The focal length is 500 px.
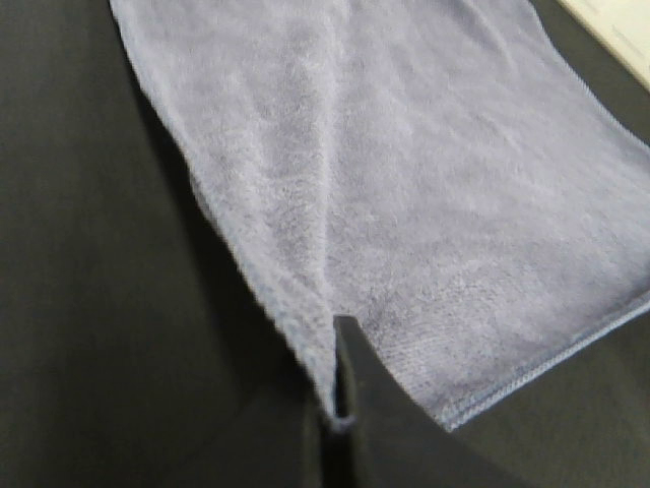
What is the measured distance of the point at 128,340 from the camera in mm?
176

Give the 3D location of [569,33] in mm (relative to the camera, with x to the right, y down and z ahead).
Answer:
(205, -157, 421)

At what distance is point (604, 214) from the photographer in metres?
0.293

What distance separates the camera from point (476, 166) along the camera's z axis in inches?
11.13

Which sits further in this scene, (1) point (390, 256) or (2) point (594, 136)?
(2) point (594, 136)

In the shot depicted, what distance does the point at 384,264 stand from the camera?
22.2cm

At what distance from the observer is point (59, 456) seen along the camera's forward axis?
0.495ft

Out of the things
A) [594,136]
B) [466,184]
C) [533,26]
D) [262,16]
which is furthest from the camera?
[533,26]

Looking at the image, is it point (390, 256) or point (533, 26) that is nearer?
point (390, 256)

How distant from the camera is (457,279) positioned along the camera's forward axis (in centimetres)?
23.0

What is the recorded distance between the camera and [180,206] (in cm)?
21.2

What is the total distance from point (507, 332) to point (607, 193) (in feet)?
0.464

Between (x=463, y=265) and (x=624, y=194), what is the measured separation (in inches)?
5.74

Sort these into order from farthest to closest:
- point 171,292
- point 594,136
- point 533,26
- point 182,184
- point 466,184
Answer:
1. point 533,26
2. point 594,136
3. point 466,184
4. point 182,184
5. point 171,292

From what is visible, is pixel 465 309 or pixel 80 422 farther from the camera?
pixel 465 309

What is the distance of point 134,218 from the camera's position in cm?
20.4

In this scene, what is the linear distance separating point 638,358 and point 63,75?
0.990 feet

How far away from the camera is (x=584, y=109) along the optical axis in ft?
1.170

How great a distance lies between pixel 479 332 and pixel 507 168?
115 millimetres

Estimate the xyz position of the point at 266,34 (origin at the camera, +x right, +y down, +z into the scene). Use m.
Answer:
(-0.032, -0.106, 0.285)

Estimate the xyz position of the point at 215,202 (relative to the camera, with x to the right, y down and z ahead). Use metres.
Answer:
(-0.045, -0.008, 0.209)

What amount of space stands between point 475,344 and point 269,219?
10.2 cm

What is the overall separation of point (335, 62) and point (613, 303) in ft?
0.643
